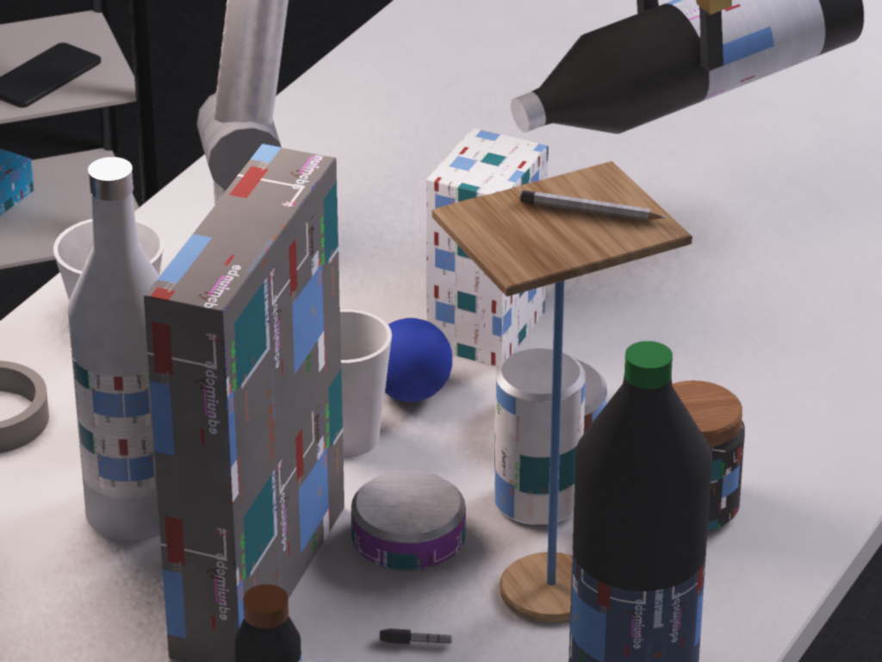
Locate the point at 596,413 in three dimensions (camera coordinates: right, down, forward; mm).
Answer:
(121, 64, 2262)

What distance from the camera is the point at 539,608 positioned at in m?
2.096

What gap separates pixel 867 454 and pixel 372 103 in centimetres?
67.0

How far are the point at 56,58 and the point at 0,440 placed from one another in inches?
62.62

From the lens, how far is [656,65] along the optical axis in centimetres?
238.4

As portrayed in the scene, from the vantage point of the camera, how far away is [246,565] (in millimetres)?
2013

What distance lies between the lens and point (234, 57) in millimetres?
2336

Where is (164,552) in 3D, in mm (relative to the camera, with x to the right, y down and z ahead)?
(-190, 153, 2008)

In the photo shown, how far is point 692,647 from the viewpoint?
1936 mm

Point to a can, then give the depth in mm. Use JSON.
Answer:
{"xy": [408, 521], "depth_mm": 2137}

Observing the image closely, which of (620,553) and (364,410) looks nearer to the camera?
(620,553)

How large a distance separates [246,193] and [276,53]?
1.229ft

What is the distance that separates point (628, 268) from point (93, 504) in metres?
0.550

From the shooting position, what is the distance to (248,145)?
2.365 m

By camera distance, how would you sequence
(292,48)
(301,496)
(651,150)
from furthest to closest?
(292,48)
(651,150)
(301,496)

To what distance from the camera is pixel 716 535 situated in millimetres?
2179

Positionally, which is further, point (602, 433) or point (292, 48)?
point (292, 48)

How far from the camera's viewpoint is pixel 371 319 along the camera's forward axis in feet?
7.369
